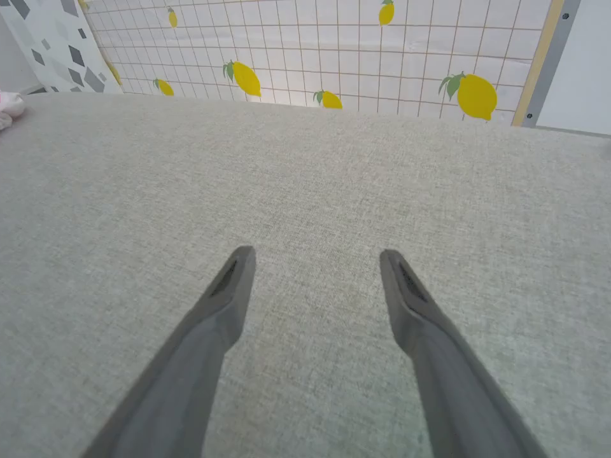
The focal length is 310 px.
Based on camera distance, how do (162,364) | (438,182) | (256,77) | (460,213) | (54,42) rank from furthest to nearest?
(54,42) → (256,77) → (438,182) → (460,213) → (162,364)

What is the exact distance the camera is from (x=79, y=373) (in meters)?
0.113

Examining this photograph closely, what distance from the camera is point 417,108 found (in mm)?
653

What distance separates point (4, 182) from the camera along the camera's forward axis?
0.227 meters

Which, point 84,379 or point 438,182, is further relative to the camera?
point 438,182

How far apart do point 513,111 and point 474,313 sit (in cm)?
61.1

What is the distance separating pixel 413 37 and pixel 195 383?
2.221 feet

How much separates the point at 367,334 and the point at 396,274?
0.031 metres

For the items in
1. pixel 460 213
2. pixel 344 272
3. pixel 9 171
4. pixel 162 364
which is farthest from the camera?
pixel 9 171

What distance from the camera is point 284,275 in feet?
0.451

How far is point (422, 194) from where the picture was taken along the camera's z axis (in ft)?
0.560

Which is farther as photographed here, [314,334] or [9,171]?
[9,171]

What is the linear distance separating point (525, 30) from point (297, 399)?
25.68 inches

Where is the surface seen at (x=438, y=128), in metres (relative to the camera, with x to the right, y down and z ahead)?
(0.097, -0.073, 0.229)

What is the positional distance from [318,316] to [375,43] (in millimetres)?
646

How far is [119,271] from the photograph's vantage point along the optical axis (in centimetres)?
14.8

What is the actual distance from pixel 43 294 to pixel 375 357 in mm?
150

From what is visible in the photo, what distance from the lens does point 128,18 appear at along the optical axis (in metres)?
0.833

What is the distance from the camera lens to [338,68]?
0.675m

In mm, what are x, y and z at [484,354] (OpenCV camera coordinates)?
(60, 42, 105)

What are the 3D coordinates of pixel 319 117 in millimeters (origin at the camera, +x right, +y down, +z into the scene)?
(12, -94, 265)

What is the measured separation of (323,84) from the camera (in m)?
0.715
